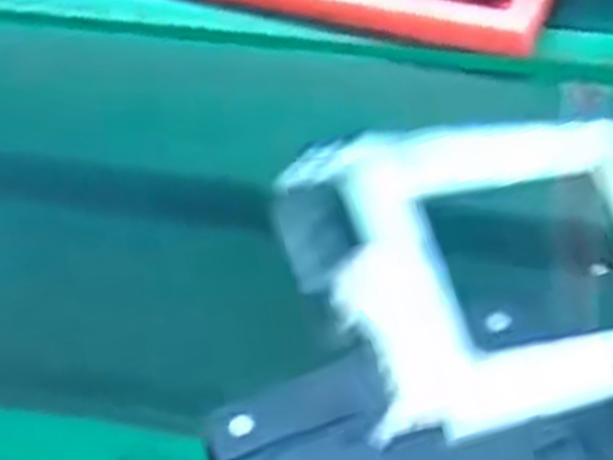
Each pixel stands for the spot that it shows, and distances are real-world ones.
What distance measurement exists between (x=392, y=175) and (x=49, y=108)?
21.49 inches

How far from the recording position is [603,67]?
79.4cm

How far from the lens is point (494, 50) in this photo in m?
0.83

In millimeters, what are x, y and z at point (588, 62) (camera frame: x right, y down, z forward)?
(186, -110, 798)

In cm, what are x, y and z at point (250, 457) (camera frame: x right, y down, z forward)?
(-1.5, 6.1, 33.0)

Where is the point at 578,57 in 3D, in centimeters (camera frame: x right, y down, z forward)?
(18.1, -11.5, 80.4)

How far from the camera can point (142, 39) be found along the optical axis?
0.85 metres

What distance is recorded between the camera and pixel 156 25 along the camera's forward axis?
859 millimetres

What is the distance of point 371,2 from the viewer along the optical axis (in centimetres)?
85.9

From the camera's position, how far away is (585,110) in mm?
794

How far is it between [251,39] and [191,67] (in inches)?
1.83

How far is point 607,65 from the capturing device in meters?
0.79

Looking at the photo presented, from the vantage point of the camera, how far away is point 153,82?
32.08 inches

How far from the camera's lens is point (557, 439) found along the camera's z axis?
0.34 metres

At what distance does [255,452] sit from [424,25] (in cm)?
56.0
